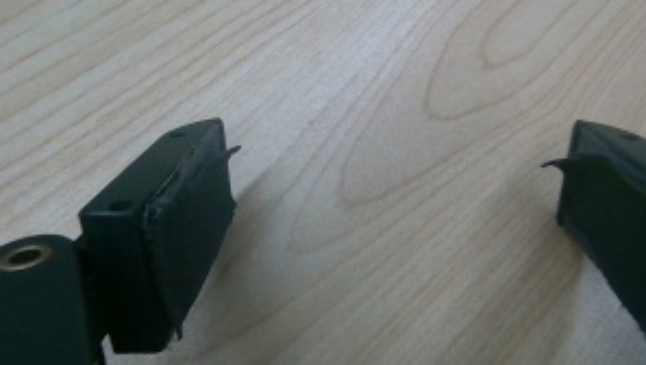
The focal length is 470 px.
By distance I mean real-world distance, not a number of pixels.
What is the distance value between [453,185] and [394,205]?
0.052 ft

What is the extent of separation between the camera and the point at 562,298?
11.0 cm

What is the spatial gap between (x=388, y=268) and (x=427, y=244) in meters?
0.01

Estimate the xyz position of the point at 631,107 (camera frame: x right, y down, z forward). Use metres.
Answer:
(0.086, -0.021, 0.123)

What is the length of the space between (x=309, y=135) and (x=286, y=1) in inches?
1.99

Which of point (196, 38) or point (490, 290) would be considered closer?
point (490, 290)

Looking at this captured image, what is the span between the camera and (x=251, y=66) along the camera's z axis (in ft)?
0.45

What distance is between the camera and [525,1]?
0.14 m

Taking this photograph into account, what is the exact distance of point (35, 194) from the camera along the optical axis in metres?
0.12

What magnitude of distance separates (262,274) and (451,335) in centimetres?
4.6

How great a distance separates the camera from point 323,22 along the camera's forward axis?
14.1 centimetres

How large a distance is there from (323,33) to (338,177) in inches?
1.82

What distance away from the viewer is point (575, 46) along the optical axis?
13.1 cm

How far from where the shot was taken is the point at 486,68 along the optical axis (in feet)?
0.43

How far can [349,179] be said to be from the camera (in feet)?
0.40

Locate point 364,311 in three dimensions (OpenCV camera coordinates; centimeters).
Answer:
(1.0, 3.0, 11.1)

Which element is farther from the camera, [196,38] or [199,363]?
[196,38]

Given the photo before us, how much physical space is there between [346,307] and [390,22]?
8.3cm

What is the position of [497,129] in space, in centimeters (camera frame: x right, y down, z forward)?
(4.7, -1.4, 12.3)

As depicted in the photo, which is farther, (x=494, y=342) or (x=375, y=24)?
(x=375, y=24)

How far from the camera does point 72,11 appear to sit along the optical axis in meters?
0.15
